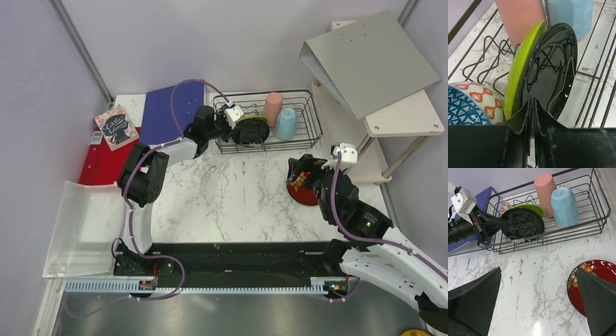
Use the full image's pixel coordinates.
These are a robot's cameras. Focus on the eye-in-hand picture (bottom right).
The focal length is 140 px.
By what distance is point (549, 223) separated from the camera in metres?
0.53

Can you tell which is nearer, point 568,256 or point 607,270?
point 607,270

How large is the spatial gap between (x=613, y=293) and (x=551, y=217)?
19.27 inches

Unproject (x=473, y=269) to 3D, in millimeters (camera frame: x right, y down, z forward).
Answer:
(-234, 71, 559)

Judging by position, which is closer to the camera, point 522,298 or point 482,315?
point 482,315

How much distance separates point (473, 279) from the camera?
1.748 ft

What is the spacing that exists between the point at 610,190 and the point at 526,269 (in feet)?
1.23

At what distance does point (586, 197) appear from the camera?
1.701ft

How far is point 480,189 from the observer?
698mm

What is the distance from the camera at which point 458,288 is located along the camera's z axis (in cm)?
9.5

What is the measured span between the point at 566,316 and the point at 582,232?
255mm

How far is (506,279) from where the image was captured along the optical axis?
1.572ft

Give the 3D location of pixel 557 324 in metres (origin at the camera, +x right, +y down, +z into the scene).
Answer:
(0.067, 0.191, 0.354)

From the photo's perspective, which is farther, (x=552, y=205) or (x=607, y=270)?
(x=552, y=205)

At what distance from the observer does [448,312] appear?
0.220 feet

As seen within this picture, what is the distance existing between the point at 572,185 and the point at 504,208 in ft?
1.05

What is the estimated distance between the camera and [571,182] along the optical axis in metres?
0.60
